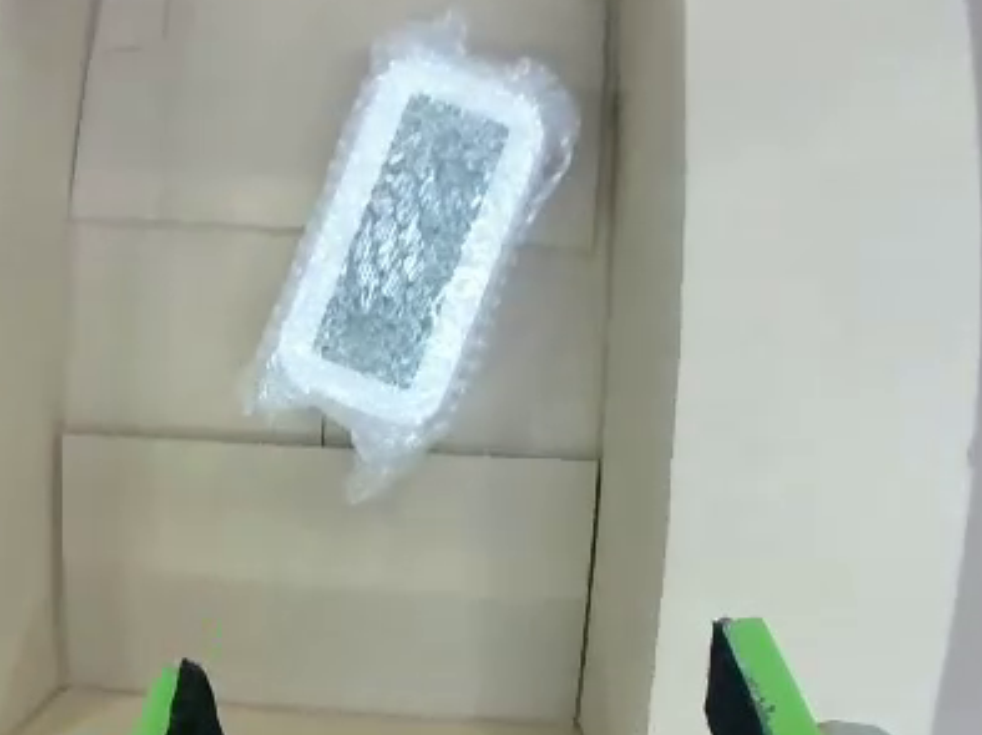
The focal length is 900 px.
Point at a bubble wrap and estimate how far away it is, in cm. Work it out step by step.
Location: (457, 143)
Edge pixels: (330, 418), (492, 62)
Size in the image = sqrt((492 - 330)^2 + (418 - 62)^2) = 391 px
Real size ≈ 15.4 cm
Distance = focal length * real size / size in the image = 900 * 15.4 / 391 = 35.4 cm
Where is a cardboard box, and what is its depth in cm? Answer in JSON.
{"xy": [18, 125], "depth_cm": 32.8}
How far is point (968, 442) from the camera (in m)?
0.29
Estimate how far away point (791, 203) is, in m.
0.29
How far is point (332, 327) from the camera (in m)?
0.34
